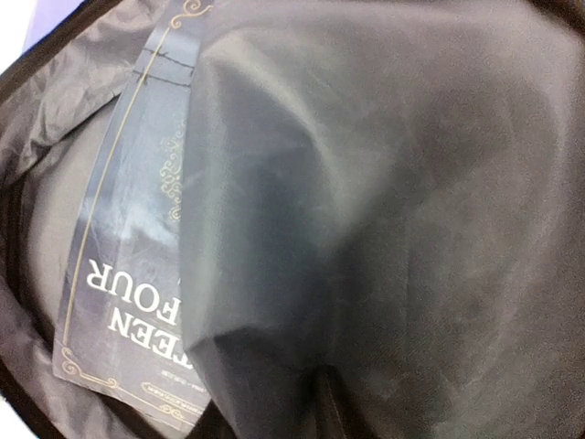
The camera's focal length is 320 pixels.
camera to point (435, 187) distance pls
Its depth is about 0.102 meters.
Find the depth of point (470, 305).
That's 0.097 meters.
How much depth separates point (505, 347) from point (145, 218)?
I'd say 0.034 meters.
Say which is more distant from the camera: point (121, 358) or point (368, 91).
I think point (121, 358).
